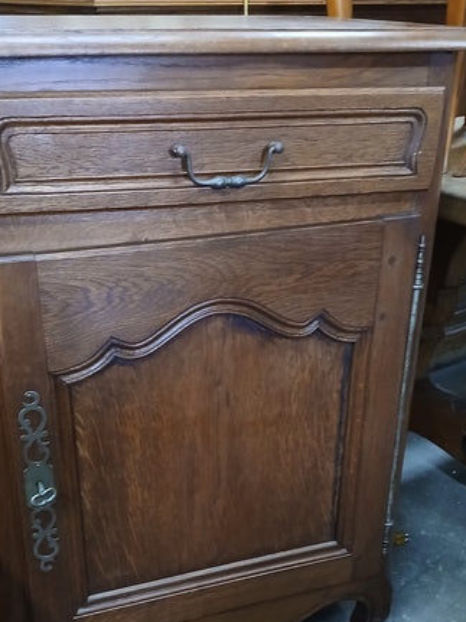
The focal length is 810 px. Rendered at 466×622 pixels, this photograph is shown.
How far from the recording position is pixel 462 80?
63.3 inches

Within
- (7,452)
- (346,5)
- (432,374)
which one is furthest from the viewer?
(432,374)

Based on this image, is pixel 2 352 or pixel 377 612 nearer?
pixel 2 352

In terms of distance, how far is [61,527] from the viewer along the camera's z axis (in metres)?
0.92

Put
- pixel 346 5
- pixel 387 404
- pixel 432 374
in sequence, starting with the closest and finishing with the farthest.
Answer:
pixel 387 404, pixel 346 5, pixel 432 374

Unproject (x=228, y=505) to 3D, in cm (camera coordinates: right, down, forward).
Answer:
(-1, 25, 102)

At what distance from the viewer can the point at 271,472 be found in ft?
3.39

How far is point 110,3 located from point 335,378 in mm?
728

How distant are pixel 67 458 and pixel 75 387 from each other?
9 cm

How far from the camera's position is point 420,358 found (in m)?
1.68

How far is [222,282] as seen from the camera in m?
0.90

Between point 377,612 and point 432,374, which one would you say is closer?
point 377,612

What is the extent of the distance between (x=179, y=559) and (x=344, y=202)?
483 millimetres

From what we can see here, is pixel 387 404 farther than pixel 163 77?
Yes

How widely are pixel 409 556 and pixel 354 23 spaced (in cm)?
92

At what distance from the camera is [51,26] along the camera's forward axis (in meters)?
0.83

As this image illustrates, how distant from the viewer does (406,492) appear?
1.63m

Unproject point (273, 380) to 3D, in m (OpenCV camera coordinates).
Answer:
(0.05, 0.08, 0.98)

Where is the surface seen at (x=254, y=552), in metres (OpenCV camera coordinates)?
(0.03, 0.32, 1.06)

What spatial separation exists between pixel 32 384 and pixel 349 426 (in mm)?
422

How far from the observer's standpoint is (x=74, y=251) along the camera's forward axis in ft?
2.68

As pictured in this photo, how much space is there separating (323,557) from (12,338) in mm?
545

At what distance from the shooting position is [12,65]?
0.73m
